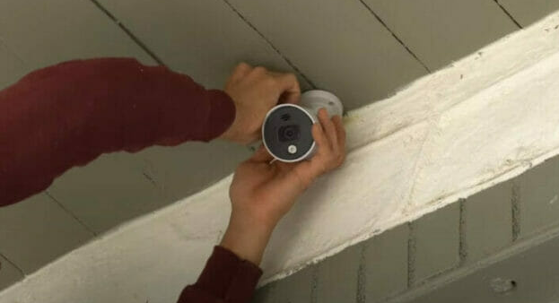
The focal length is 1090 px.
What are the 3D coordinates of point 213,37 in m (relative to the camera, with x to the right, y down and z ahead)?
(-0.11, -0.19, 1.83)

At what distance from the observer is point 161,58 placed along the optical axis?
1855mm

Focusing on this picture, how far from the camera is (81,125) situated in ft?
4.79

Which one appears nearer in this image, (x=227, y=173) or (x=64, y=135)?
(x=64, y=135)

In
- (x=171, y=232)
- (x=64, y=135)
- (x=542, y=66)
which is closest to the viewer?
(x=64, y=135)

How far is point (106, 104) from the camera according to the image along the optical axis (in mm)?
1491

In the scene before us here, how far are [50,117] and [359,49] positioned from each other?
0.60m

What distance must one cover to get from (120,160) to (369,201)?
478 millimetres

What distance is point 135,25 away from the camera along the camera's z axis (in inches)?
71.3

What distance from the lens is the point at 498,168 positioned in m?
1.71

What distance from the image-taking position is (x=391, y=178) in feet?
6.02

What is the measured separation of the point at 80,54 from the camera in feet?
6.11

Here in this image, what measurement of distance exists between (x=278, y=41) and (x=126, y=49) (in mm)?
260

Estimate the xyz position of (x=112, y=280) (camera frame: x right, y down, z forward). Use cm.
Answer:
(-32, 25, 212)

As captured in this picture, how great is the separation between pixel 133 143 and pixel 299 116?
1.17 feet

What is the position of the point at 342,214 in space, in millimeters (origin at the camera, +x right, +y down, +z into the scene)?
(107, 107, 1867)

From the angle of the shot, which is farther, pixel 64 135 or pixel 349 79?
pixel 349 79

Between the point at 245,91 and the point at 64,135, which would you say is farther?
the point at 245,91

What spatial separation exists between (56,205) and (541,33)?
0.96 metres

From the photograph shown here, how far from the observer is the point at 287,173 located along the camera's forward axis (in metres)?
1.87

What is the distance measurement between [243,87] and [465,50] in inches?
14.7

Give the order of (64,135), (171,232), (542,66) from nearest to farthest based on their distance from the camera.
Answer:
1. (64,135)
2. (542,66)
3. (171,232)

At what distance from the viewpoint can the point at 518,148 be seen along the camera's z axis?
5.61ft
